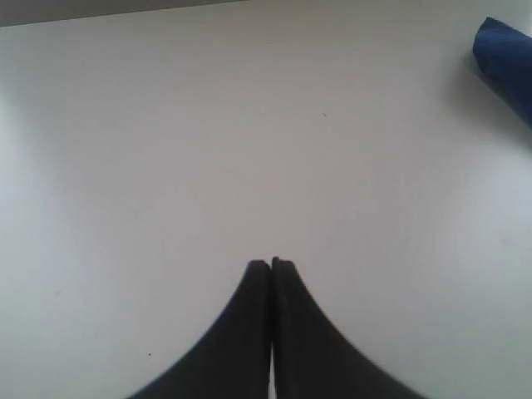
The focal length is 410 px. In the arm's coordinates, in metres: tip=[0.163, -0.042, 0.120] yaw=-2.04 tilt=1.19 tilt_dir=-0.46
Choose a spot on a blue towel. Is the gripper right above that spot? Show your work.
Blue towel: at (506, 62)
Spot straight below the gripper: below the picture
Error right in the picture ≈ 0.238 m
Error up in the picture ≈ 0.316 m
Picture right, in the arm's axes = (cos(yaw), sin(yaw)) = (cos(-2.04), sin(-2.04)) = (-0.452, -0.892)
Picture up, in the arm's axes = (-sin(yaw), cos(yaw)) = (0.892, -0.452)
Move = error right · picture right + error up · picture up = 0.238 · (-0.452, -0.892) + 0.316 · (0.892, -0.452) = (0.174, -0.355) m
New position = tip + move = (0.163, -0.042) + (0.174, -0.355) = (0.337, -0.397) m
Length of the move = √(0.174² + (-0.355)²) = 0.395 m
Lined up (within 0.02 m)? 0.395 ≥ 0.02, so no
